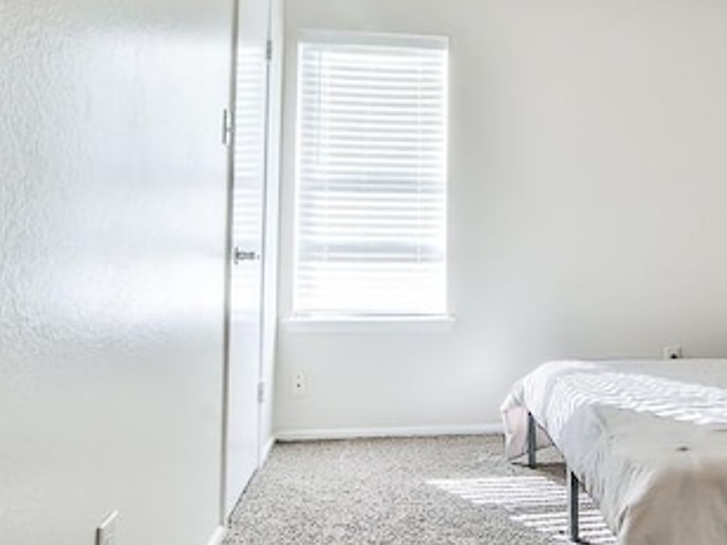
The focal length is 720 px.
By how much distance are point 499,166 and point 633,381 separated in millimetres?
1639

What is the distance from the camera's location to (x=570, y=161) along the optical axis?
389 cm

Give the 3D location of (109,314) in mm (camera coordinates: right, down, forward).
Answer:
(-502, 78, 1591)

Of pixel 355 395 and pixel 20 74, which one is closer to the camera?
pixel 20 74

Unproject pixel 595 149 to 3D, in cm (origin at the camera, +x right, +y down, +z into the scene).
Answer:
(133, -70, 388)

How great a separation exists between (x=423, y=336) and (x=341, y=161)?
105cm

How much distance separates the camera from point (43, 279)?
1.29 meters

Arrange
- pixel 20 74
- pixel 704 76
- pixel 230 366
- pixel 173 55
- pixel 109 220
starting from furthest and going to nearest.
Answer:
1. pixel 704 76
2. pixel 230 366
3. pixel 173 55
4. pixel 109 220
5. pixel 20 74

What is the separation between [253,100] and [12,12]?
1905 mm

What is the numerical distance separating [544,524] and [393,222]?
1.83m

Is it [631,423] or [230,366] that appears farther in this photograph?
[230,366]

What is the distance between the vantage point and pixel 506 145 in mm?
3887

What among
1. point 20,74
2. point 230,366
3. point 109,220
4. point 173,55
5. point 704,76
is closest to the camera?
point 20,74

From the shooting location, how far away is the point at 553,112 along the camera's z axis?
12.7 feet

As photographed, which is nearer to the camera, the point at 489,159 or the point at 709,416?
the point at 709,416

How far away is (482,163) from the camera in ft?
12.8

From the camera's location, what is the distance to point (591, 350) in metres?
3.93

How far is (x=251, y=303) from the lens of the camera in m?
3.15

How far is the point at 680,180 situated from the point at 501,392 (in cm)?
160

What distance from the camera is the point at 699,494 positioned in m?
1.62

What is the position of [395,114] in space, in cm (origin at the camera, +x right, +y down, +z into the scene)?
(19, -88, 391)

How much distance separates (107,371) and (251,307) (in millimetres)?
1575

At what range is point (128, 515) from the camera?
1749 millimetres
